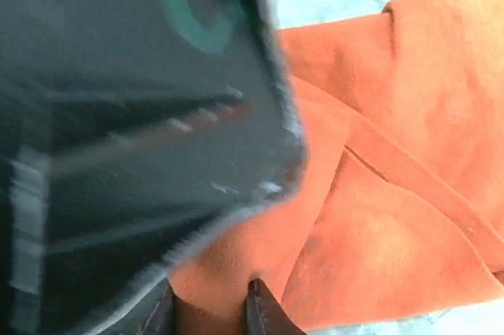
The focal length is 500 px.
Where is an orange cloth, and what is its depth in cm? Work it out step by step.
Location: (448, 113)
Opposite edges: (301, 28), (419, 313)
Apparent span = sqrt((419 - 301)^2 + (313 - 28)^2) = 308 px
Actual span ≈ 9.5 cm
Depth = focal length * actual span / apparent span = 500 * 9.5 / 308 = 15.4 cm
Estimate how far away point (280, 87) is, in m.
0.09
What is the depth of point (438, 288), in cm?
15.3
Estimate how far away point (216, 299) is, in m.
0.13
